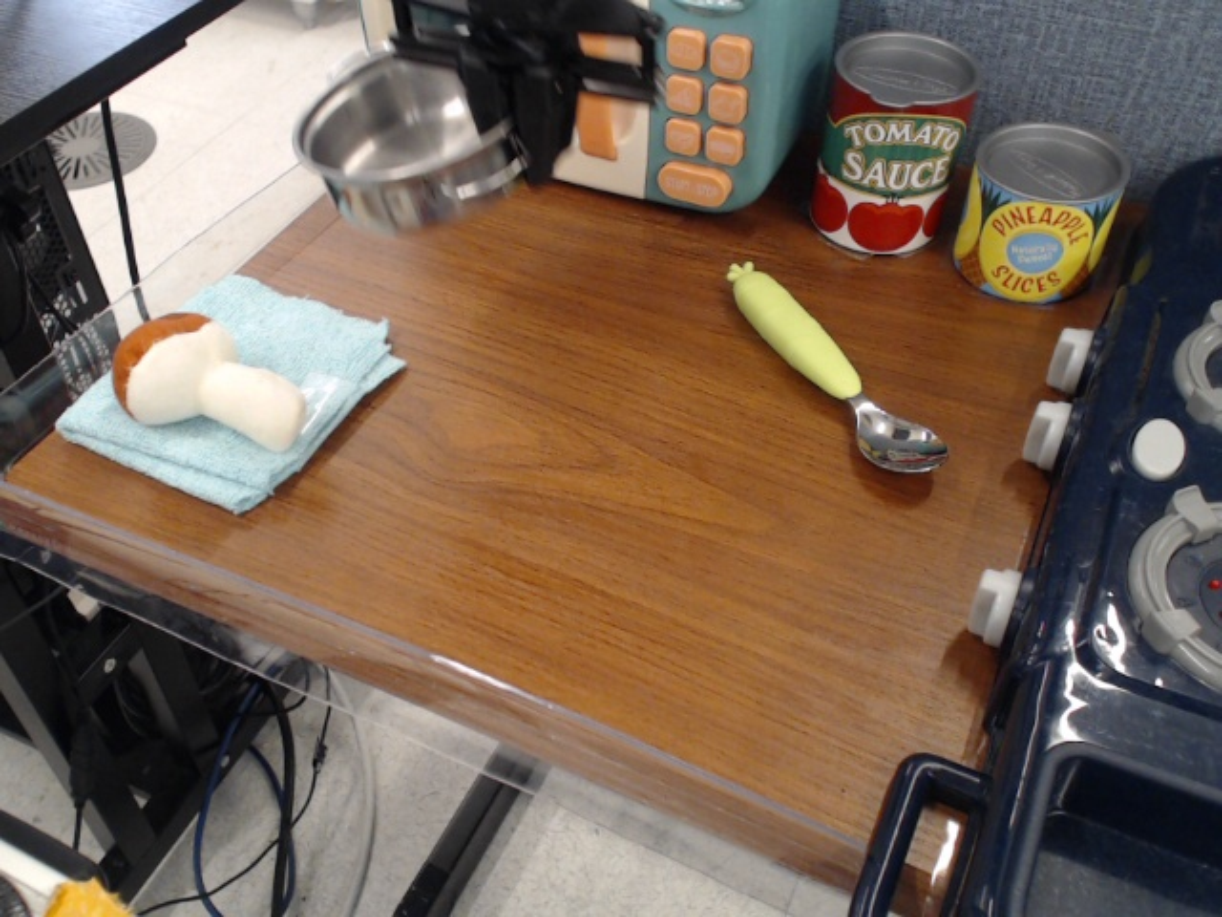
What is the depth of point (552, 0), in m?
0.39
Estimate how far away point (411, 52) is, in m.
0.42
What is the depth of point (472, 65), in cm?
40.3
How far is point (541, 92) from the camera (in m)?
0.40
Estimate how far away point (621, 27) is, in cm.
38.5
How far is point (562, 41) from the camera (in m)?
0.40
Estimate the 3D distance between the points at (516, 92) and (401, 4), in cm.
5.0
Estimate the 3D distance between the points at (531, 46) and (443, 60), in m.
0.03
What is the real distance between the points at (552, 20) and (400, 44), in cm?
6.5
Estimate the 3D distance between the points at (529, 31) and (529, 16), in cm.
0.5
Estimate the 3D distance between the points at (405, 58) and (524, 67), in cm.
4.7
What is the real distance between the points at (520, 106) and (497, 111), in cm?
2.2
